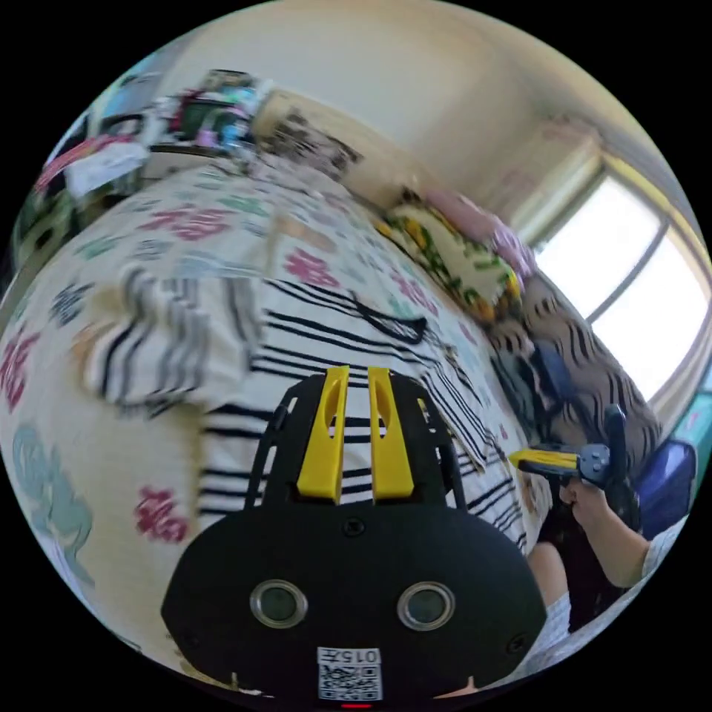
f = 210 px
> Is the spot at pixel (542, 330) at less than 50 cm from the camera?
no
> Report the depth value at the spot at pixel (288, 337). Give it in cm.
25.2
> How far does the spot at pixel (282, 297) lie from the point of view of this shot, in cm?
28.8
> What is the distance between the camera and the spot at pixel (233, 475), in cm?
13.7
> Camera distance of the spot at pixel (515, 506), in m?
0.311
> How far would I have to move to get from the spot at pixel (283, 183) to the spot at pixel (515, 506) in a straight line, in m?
1.365
